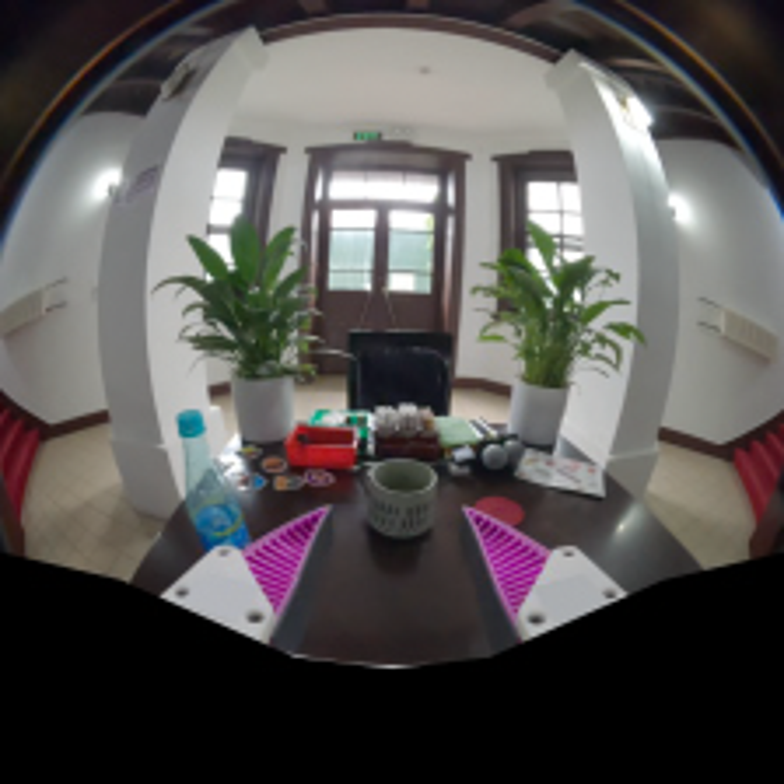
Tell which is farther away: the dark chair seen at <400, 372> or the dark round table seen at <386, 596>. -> dark chair
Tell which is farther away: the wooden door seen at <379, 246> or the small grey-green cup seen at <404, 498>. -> wooden door
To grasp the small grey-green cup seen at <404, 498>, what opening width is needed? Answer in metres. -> 0.092
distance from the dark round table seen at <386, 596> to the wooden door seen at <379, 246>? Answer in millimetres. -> 3680
